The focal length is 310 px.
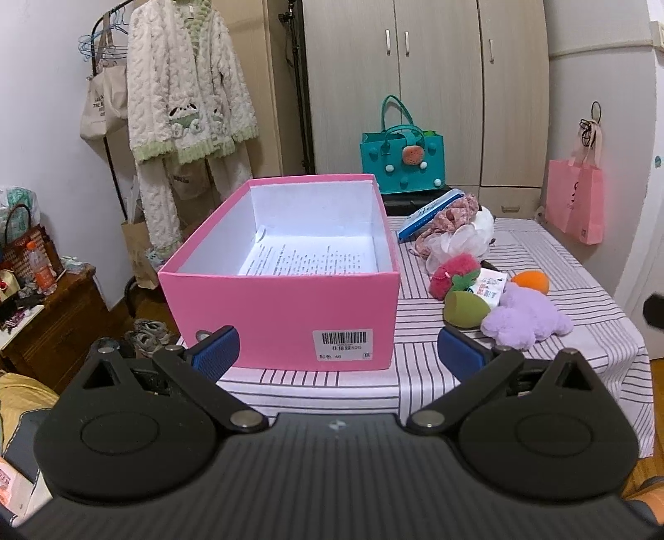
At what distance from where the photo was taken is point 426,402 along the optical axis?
0.248 metres

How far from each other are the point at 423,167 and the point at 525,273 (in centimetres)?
75.8

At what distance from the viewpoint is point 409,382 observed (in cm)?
25.8

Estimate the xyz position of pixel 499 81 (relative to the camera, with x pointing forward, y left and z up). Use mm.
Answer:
(980, -669, 710)

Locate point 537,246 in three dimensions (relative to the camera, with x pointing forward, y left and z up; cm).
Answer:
(46.6, -36.1, 1.8)

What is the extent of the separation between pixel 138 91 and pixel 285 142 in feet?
2.407

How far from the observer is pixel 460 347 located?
114 mm

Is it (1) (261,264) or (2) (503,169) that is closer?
(1) (261,264)

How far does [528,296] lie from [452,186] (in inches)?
40.53

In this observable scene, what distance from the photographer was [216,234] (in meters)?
0.358

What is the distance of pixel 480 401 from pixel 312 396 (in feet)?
0.720

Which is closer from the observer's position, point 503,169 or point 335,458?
point 335,458

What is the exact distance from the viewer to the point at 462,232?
1.235 feet

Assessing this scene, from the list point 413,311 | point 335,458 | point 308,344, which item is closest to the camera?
point 335,458

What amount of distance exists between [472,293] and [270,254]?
0.992ft

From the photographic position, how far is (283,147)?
4.271 feet

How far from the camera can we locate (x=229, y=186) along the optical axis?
125.8 centimetres

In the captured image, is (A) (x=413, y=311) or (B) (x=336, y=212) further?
(B) (x=336, y=212)

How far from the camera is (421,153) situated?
0.975 metres

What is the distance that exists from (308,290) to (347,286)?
1.15 inches

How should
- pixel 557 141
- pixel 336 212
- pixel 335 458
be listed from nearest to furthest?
pixel 335 458 → pixel 336 212 → pixel 557 141

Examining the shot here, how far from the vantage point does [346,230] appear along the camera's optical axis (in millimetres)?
505

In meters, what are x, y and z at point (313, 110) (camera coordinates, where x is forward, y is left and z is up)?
(1.093, 0.081, 0.559)
